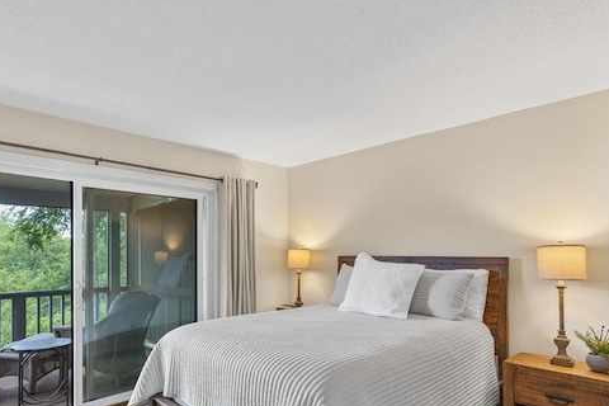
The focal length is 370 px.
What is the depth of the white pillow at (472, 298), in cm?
287.6
